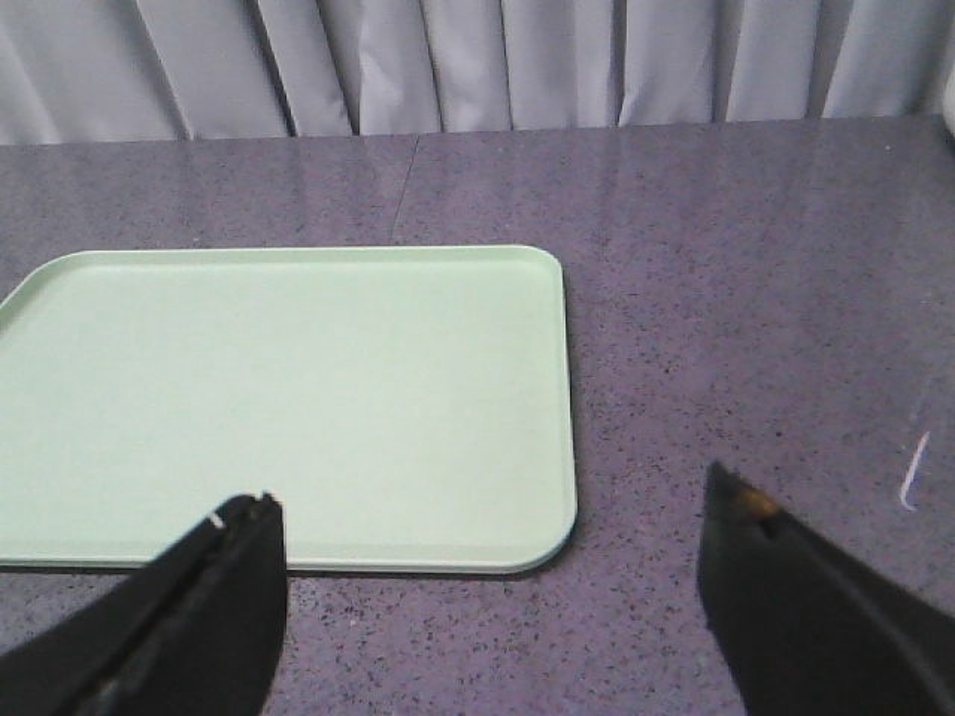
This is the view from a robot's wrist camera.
Estimate the left/right move needed to align the gripper with the tray at pixel (382, 388). Report lengths in cm.
Estimate: 5.7 cm left.

please estimate depth for the tray at pixel (382, 388)
Report lengths in cm.
Close to 42.5 cm.

